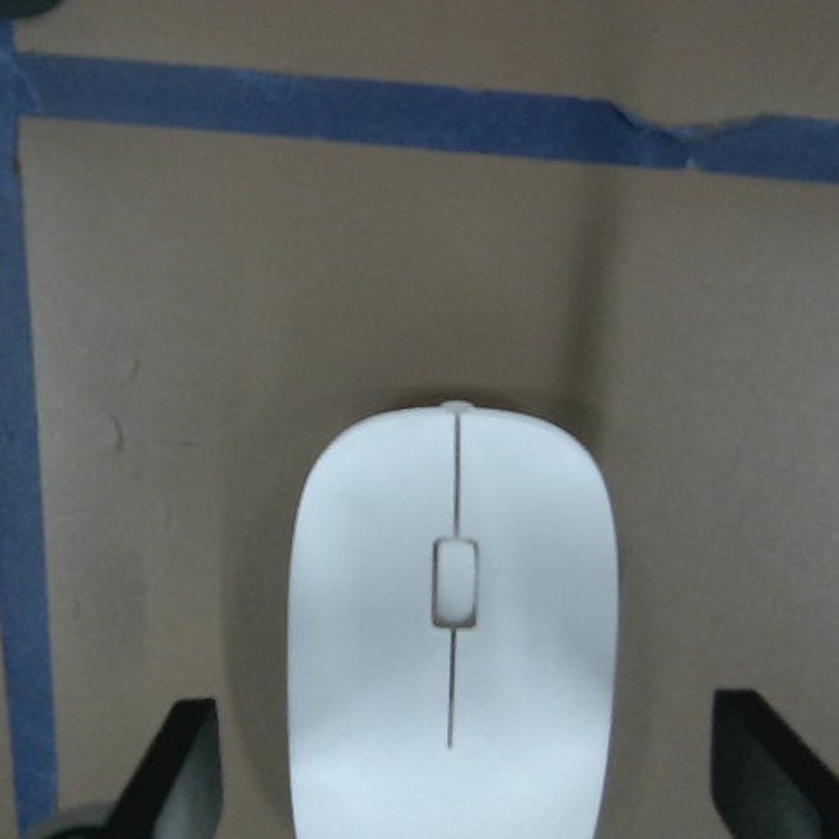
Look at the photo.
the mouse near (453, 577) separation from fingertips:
4 cm
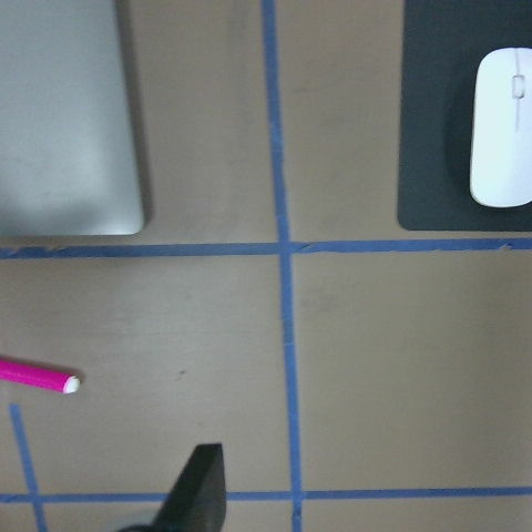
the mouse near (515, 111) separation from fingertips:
28 cm
